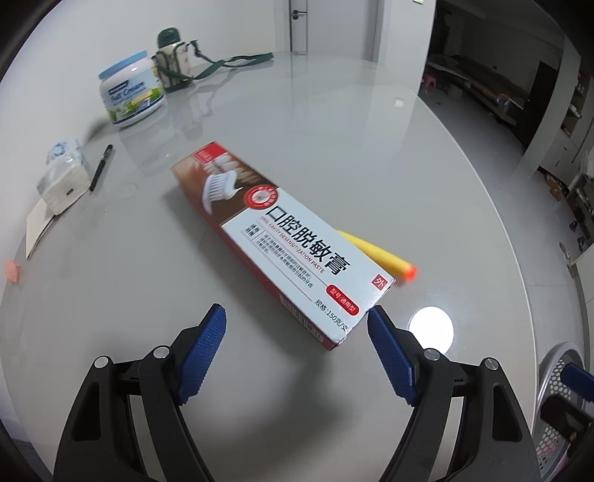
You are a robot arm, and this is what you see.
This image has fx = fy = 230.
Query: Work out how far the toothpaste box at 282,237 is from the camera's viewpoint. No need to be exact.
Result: about 137mm
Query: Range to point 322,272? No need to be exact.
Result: about 125mm
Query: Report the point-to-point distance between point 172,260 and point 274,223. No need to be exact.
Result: about 100mm
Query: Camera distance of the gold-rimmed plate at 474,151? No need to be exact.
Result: I can't answer that: there isn't a gold-rimmed plate in the photo.
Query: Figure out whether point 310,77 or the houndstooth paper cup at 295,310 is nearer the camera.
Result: I don't see the houndstooth paper cup anywhere in the frame.
